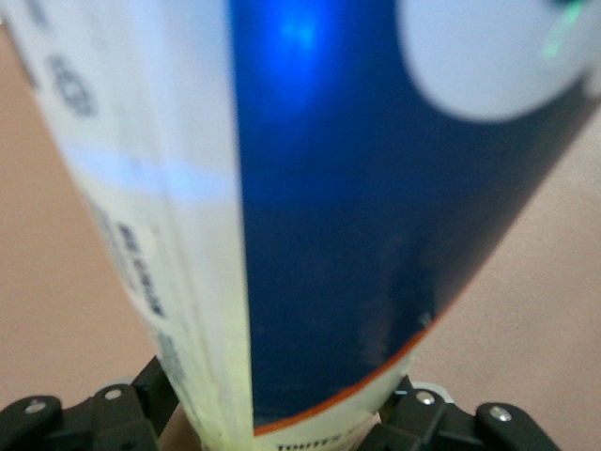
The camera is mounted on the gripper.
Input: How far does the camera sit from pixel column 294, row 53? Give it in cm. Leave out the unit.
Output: 4.0
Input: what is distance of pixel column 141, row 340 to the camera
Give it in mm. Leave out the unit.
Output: 173
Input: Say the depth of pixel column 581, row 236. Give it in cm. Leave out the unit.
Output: 25.6
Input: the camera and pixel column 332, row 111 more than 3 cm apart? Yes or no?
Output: Yes
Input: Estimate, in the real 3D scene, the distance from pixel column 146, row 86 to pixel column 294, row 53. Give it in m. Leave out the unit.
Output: 0.019
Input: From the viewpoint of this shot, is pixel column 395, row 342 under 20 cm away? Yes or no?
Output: Yes
